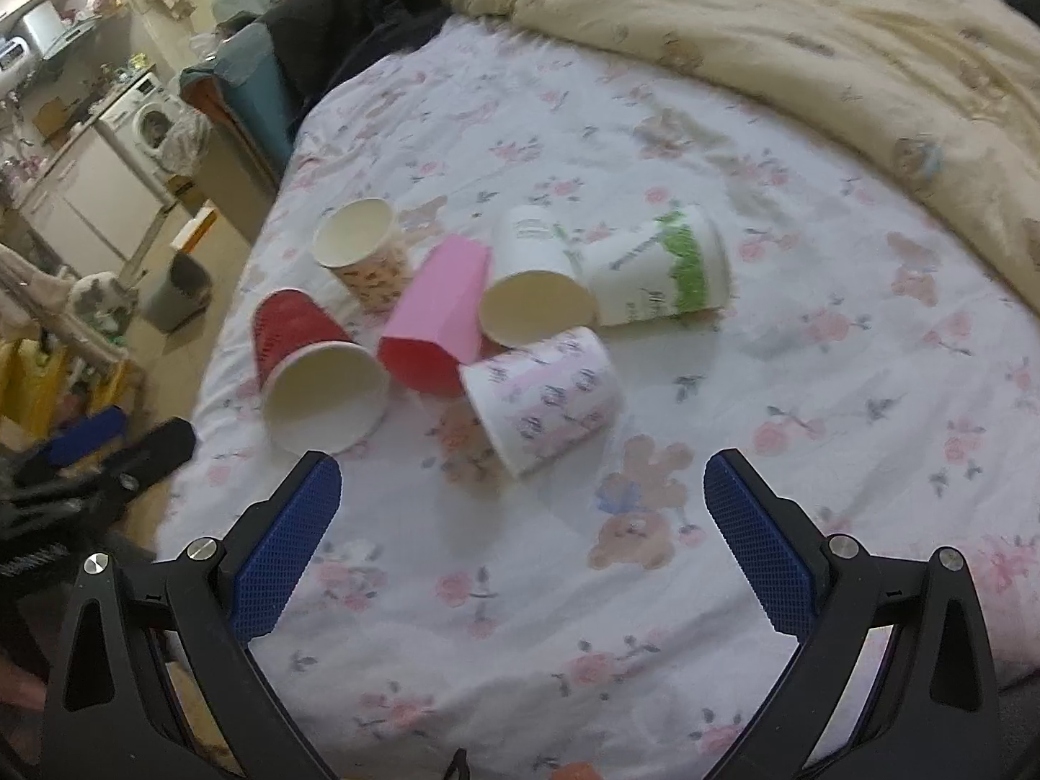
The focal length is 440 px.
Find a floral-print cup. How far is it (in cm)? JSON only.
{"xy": [547, 404], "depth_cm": 21.5}
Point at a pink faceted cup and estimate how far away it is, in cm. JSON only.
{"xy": [436, 313], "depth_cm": 26.3}
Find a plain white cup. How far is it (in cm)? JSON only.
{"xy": [535, 280], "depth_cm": 25.8}
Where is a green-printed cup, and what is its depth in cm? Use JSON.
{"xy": [659, 267], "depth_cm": 24.4}
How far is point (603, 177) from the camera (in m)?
0.38
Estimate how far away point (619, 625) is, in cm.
18.0
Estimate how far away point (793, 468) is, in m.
0.21
